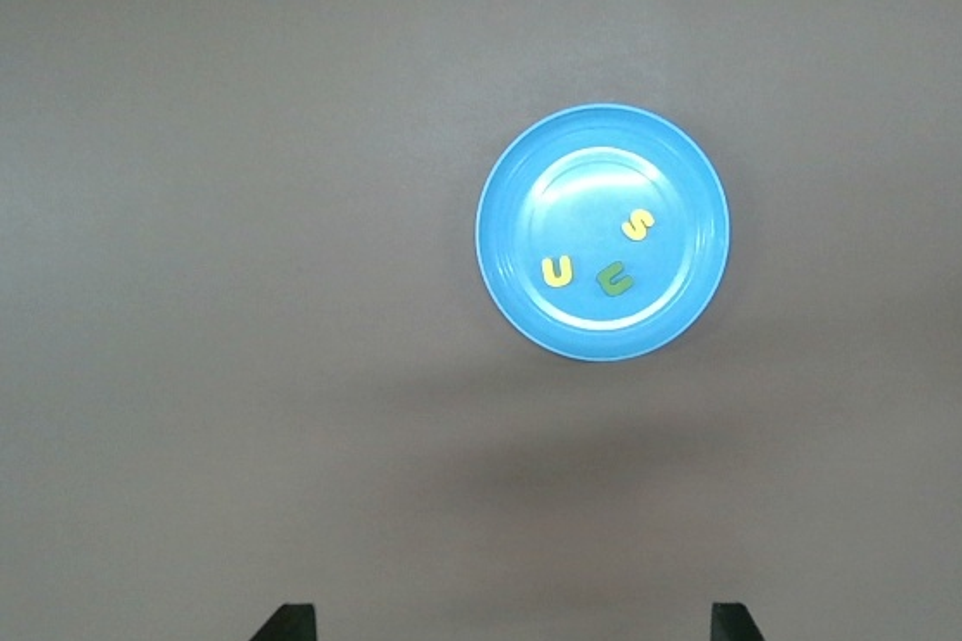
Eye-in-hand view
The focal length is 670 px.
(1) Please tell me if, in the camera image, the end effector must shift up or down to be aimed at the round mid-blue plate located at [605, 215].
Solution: Up
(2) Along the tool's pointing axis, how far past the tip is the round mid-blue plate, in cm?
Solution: ~38.6 centimetres
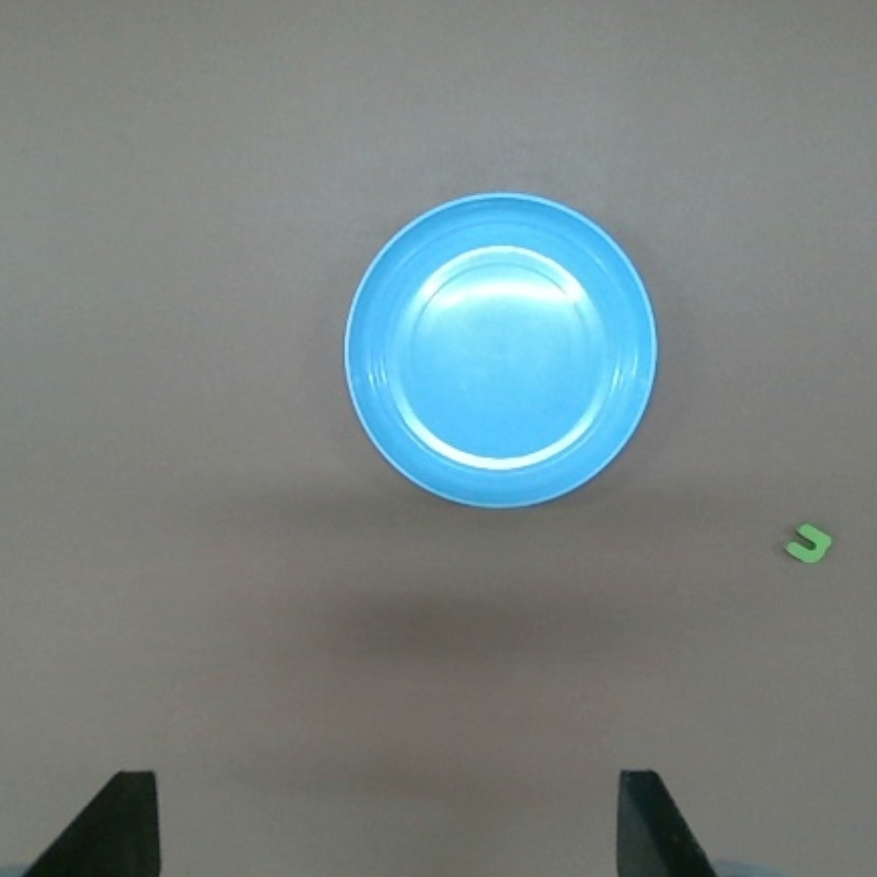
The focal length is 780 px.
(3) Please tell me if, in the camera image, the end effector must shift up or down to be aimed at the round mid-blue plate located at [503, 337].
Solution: Up
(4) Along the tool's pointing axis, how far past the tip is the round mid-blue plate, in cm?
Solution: ~36.0 centimetres
